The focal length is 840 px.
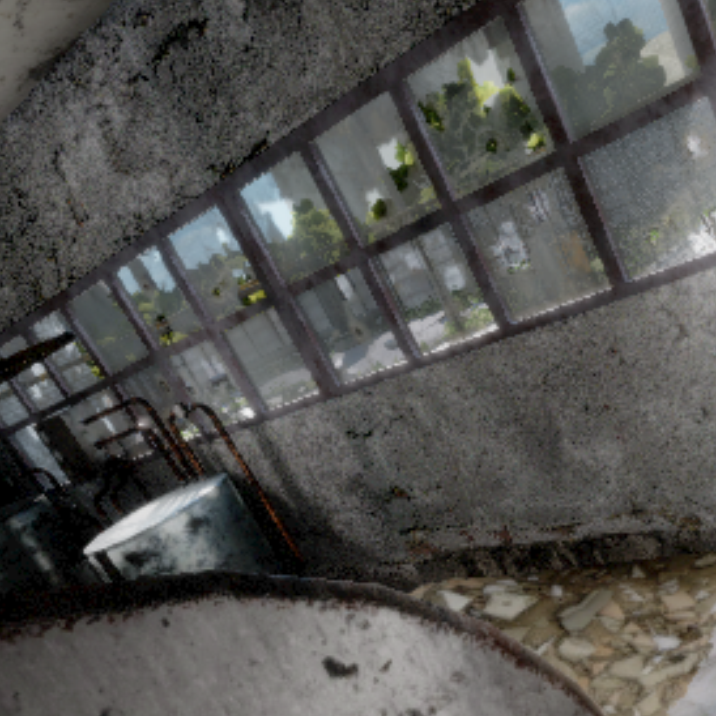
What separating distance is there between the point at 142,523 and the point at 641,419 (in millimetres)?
6604

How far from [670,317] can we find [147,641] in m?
6.26

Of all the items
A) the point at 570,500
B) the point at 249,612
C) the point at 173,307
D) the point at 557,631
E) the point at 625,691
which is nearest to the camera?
the point at 249,612

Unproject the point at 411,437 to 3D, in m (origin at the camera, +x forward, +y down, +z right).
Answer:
(9.39, 0.93, 0.64)

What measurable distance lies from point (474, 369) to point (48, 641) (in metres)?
7.34

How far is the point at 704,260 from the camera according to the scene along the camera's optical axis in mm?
6512

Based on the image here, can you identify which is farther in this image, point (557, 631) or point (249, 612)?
point (557, 631)

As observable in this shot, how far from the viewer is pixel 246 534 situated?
11.2 metres

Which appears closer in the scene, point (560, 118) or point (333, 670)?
point (333, 670)

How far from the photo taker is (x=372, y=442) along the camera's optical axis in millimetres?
9841

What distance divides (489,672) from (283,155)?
25.3ft

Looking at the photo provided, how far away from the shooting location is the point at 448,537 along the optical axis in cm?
967

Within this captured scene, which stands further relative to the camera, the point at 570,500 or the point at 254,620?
the point at 570,500

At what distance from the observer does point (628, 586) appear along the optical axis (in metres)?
7.28

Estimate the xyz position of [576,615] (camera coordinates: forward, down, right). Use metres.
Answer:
(7.04, 2.31, 1.95)

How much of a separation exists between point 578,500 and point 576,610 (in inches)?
54.7

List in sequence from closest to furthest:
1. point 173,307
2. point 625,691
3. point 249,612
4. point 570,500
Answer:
1. point 249,612
2. point 625,691
3. point 570,500
4. point 173,307

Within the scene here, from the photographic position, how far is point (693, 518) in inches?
290

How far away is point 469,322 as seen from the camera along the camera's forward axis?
31.9 m

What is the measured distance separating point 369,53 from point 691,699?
594 centimetres

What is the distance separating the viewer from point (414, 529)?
9999 millimetres

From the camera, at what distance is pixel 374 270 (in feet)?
29.2

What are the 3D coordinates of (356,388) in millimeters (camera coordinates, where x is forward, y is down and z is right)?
(9697, 400, 51)
